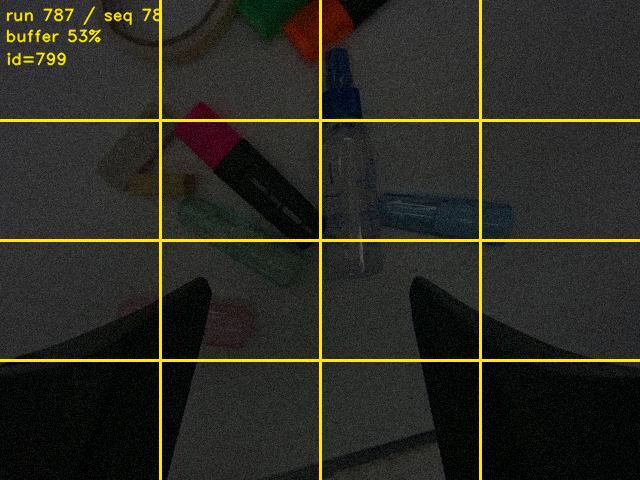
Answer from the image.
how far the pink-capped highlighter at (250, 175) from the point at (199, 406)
6.3 inches
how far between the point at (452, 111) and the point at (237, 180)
5.4 inches
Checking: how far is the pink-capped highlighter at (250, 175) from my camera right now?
8.9 inches
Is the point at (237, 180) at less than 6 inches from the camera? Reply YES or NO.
NO
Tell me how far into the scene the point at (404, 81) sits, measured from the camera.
9.2 inches
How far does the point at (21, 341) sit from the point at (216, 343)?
5.2 inches
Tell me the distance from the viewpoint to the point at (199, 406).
10.4 inches
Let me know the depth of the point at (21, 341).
10.1 inches
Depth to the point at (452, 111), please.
9.4 inches
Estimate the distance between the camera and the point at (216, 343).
9.7 inches
